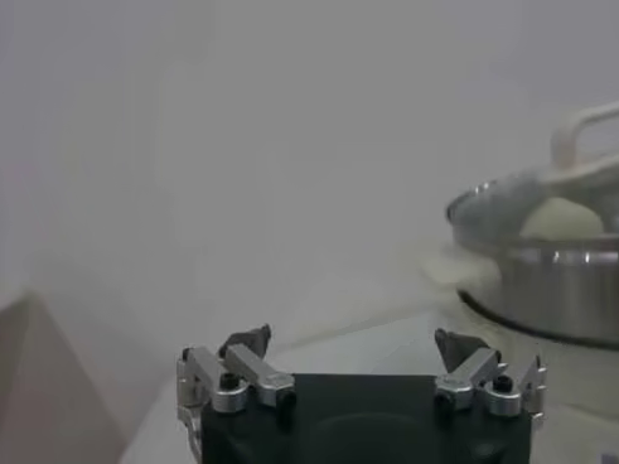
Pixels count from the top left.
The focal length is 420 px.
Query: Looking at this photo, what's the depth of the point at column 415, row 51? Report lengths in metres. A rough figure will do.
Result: 0.60 metres
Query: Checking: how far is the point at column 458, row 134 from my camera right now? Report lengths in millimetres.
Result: 623 millimetres
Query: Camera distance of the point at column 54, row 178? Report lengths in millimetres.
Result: 641 millimetres
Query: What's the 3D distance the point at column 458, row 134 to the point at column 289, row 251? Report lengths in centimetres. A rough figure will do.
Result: 32 centimetres
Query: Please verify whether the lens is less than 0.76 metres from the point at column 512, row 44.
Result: Yes
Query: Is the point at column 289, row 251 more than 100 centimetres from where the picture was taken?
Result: No
